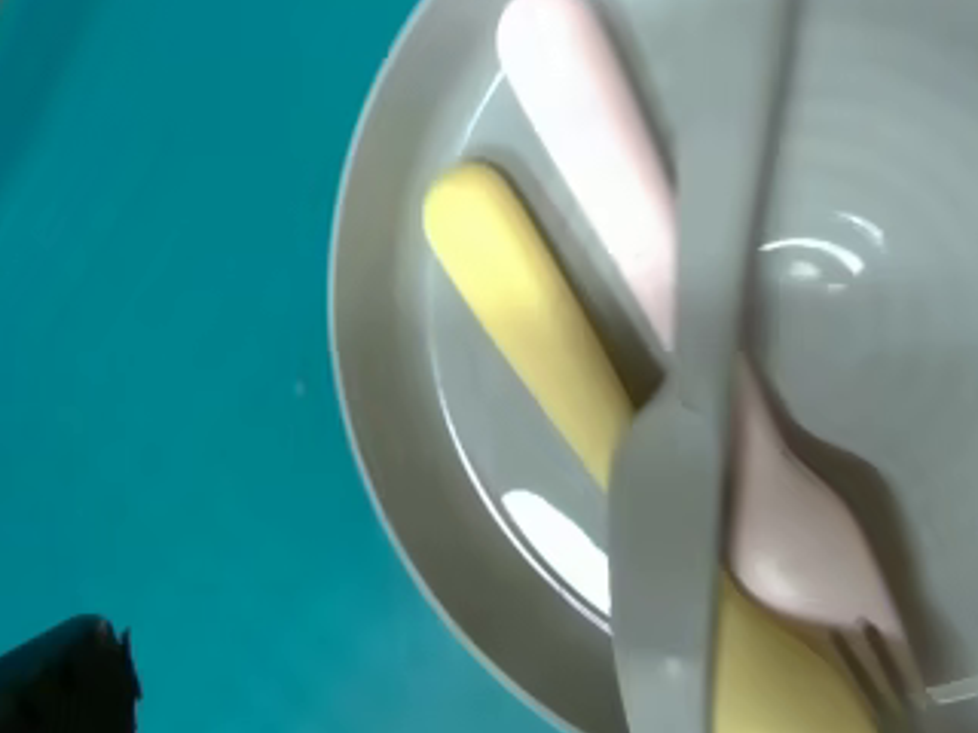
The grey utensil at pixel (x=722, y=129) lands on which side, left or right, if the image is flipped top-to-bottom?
right

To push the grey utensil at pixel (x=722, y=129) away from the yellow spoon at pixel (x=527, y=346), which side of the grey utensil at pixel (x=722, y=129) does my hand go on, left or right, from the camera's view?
left

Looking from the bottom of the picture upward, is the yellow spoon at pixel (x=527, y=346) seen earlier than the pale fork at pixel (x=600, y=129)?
yes

